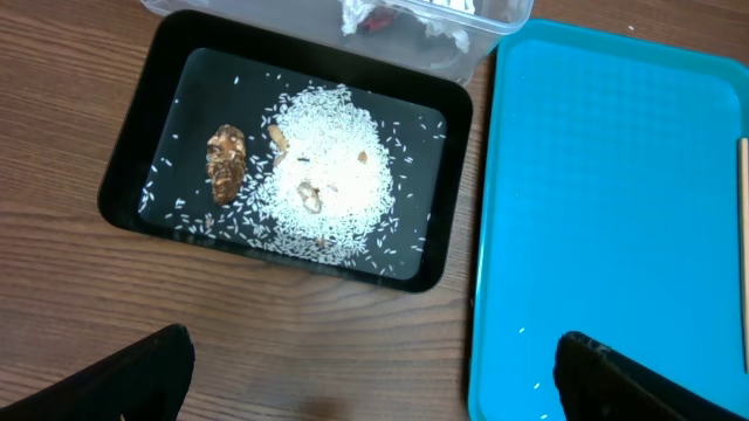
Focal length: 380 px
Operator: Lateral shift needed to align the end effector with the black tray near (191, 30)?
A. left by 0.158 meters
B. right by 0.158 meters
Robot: A
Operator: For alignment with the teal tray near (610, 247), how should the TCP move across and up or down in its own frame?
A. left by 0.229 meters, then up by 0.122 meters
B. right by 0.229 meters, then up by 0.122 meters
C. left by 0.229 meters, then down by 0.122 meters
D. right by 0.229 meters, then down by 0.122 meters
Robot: D
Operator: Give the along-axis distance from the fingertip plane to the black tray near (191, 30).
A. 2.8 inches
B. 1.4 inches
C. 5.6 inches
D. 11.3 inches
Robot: D
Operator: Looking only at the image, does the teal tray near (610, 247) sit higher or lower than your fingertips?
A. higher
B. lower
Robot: A
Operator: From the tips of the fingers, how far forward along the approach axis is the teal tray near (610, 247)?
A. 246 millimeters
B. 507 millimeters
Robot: A
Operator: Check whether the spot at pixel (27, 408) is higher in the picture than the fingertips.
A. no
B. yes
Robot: A
